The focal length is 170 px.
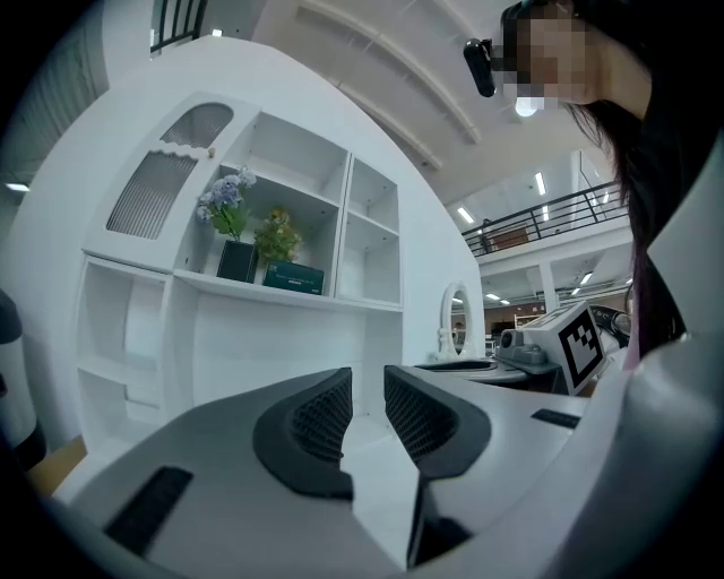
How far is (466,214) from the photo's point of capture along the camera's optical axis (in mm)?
5029

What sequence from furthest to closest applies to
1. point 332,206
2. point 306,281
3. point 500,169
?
1. point 500,169
2. point 332,206
3. point 306,281

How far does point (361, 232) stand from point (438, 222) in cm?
123.1

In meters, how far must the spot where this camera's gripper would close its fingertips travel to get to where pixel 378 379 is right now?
0.665

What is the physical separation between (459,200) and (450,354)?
548.4 centimetres

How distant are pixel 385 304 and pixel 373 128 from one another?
1718 mm

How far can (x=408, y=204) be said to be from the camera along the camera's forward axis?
1.298 meters

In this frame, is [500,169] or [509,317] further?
[509,317]

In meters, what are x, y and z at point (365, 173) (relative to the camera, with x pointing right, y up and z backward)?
(0.012, 0.538, -0.728)

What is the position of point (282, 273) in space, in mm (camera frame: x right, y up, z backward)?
(-212, 35, -421)

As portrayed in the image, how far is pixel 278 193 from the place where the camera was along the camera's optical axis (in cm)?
47.5

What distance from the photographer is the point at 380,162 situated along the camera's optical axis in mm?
1196

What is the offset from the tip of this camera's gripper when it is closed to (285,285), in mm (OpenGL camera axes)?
(-210, 56, -313)

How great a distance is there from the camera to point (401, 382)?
87 mm

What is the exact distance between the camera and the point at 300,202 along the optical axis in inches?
20.61

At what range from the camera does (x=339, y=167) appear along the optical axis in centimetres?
65.6

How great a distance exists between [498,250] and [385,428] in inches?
174.99

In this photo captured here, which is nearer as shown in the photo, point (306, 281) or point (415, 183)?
point (306, 281)

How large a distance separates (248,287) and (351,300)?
28.7 cm

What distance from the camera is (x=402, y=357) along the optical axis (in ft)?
1.993

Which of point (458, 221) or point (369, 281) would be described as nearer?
point (369, 281)

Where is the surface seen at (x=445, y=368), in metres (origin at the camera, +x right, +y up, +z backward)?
(0.098, -0.099, -0.183)

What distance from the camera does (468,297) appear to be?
1.506 meters

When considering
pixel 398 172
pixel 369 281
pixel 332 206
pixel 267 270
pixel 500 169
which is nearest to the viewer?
pixel 267 270

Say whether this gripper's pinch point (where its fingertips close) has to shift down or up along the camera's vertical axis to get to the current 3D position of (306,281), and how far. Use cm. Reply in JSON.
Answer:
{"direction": "up", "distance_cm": 6.8}

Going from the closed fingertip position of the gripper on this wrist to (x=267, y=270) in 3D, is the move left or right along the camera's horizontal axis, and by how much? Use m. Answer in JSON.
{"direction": "left", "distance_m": 0.251}

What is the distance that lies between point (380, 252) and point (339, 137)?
94.9 centimetres
